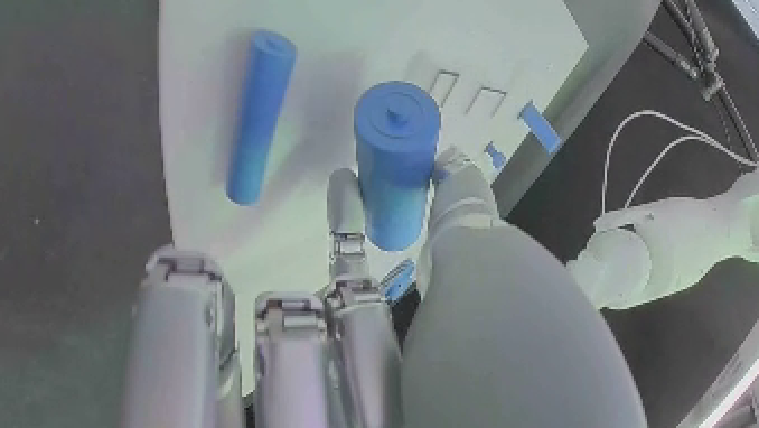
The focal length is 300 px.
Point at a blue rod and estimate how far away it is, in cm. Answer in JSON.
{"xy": [256, 115], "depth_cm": 8.3}
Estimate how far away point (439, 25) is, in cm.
12.7
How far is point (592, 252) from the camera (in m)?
0.360
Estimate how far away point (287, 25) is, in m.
0.081
